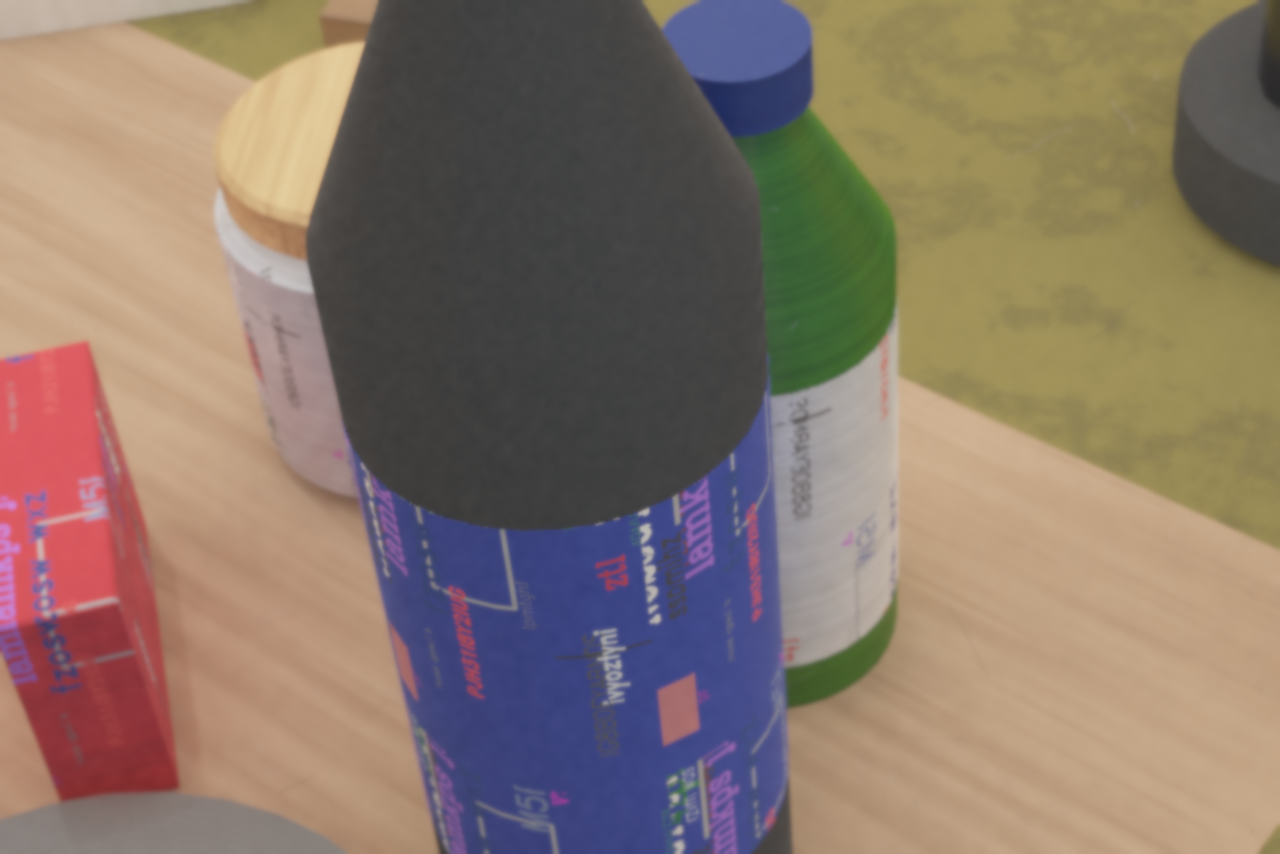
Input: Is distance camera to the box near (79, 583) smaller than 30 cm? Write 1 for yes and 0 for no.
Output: 0
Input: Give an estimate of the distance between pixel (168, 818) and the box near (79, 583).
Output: approx. 5.8 cm
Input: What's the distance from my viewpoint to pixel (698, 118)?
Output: approx. 37.4 cm
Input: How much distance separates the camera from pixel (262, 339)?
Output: approx. 58.3 cm
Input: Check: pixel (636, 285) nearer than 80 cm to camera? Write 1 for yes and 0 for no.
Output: 1
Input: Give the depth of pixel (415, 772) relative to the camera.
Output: approx. 54.6 cm
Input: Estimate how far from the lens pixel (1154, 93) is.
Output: approx. 71.5 cm
